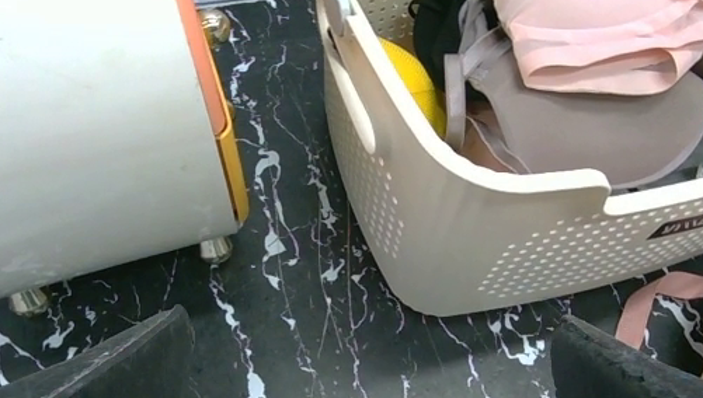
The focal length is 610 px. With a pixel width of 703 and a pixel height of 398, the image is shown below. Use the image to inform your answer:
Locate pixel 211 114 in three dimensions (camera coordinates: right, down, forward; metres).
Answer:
(-0.061, -0.037, 0.273)

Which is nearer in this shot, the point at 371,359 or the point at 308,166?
the point at 371,359

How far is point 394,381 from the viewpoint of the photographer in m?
0.399

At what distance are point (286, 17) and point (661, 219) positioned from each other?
1.230 feet

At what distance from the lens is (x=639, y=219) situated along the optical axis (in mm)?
332

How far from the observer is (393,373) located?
402 millimetres

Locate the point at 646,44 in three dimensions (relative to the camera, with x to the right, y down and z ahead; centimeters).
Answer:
(17.4, -9.1, 35.8)

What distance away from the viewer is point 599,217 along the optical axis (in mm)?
302

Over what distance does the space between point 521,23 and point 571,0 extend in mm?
32

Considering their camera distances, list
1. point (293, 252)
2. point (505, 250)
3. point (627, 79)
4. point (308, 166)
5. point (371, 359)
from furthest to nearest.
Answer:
point (308, 166) > point (293, 252) > point (371, 359) > point (627, 79) > point (505, 250)

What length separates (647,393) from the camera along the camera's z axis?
0.300ft

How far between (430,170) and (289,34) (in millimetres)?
330

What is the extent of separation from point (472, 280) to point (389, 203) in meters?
0.068

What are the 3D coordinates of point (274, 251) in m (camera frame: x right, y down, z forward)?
(-0.056, 0.039, 0.445)

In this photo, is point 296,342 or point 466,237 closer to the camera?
point 466,237

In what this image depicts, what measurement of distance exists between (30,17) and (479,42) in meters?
0.253

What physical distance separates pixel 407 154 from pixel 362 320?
0.556 feet

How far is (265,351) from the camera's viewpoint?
0.404 m

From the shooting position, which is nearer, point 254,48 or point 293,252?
point 293,252

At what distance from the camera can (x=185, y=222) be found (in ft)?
1.058

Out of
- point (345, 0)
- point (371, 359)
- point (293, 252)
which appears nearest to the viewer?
point (345, 0)

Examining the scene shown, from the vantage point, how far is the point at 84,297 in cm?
41.6

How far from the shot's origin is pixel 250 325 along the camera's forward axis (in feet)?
1.357
